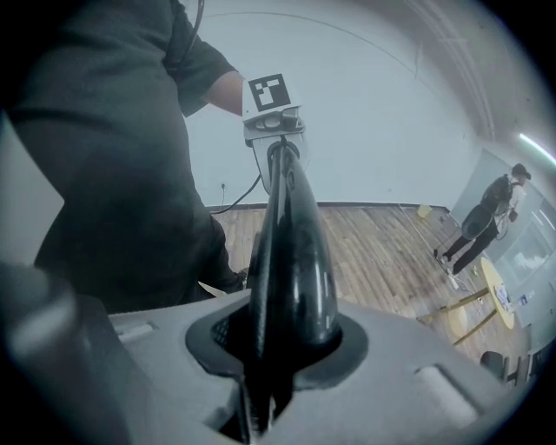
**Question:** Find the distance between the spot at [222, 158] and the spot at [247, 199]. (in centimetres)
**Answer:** 55.0 centimetres.

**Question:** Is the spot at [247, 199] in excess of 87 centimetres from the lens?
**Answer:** Yes.

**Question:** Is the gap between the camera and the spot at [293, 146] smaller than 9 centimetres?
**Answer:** No.

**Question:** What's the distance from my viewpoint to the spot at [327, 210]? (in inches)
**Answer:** 67.3 inches.

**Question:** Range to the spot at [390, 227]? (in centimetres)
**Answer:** 152.7 centimetres.

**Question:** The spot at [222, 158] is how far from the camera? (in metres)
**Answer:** 1.215 metres.

